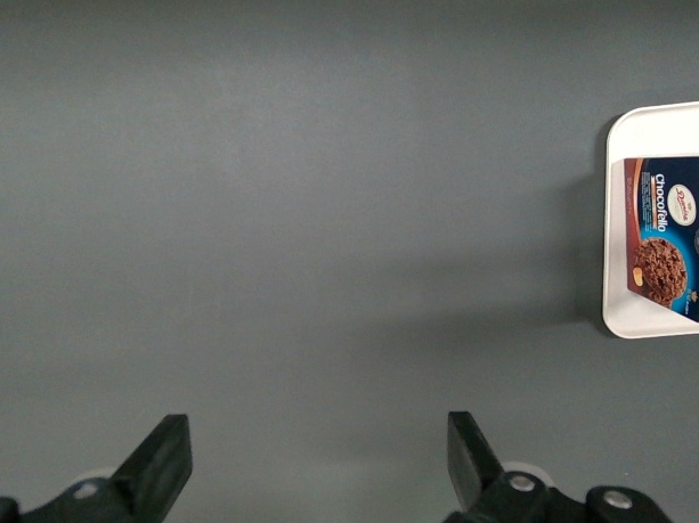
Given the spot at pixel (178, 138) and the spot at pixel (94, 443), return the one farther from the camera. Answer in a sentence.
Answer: Of the spot at pixel (178, 138) and the spot at pixel (94, 443), the one with the larger depth is the spot at pixel (94, 443).
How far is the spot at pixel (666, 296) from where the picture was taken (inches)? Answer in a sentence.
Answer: The range from the camera to the spot at pixel (666, 296) is 17.9 in.
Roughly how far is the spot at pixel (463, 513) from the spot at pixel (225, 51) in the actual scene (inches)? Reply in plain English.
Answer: Straight-line distance, the spot at pixel (463, 513) to the spot at pixel (225, 51): 20.5 in.
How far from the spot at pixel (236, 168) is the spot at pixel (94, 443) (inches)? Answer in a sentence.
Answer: The direct distance between the spot at pixel (94, 443) and the spot at pixel (236, 168) works out to 16.6 in.
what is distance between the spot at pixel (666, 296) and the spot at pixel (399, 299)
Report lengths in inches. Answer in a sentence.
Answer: Measured point to point, the spot at pixel (666, 296) and the spot at pixel (399, 299) are 11.1 in apart.
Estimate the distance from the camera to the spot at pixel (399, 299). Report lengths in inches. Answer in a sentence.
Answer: The z-distance from the camera to the spot at pixel (399, 299) is 21.6 in.
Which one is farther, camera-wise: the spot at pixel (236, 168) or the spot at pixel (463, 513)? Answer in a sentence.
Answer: Between the spot at pixel (236, 168) and the spot at pixel (463, 513), the more distant from the lens is the spot at pixel (236, 168).
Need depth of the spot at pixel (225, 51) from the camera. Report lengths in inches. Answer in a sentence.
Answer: Looking through the camera, the spot at pixel (225, 51) is about 19.4 in away.
